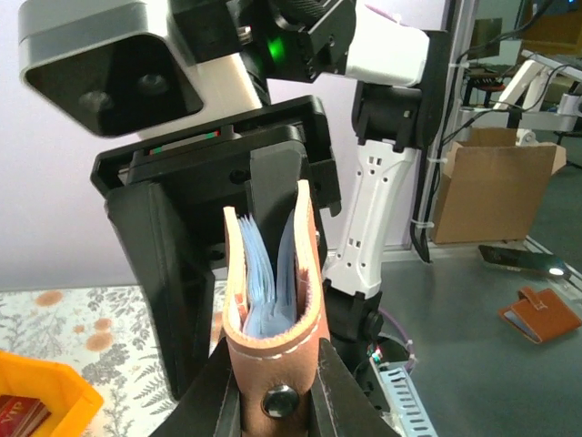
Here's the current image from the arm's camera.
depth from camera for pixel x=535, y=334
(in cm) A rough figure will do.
66 centimetres

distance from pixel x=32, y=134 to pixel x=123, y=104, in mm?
701 millimetres

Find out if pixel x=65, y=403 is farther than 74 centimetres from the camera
no

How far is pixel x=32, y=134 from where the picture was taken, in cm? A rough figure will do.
67 centimetres

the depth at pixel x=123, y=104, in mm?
115 millimetres

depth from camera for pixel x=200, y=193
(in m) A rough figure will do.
0.15 metres

